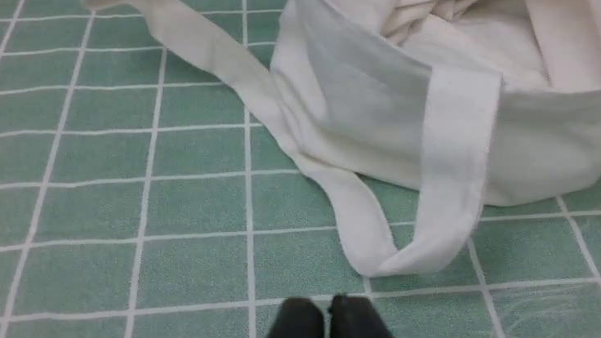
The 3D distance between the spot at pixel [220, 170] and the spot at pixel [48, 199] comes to 8 centimetres.
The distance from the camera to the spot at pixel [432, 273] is 30 centimetres.
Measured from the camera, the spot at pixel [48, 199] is 34 centimetres away.
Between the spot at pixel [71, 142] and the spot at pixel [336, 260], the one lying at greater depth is the spot at pixel [71, 142].
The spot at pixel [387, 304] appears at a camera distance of 29 centimetres.
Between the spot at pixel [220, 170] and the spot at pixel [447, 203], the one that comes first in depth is the spot at pixel [447, 203].
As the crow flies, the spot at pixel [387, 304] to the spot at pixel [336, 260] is 3 centimetres.
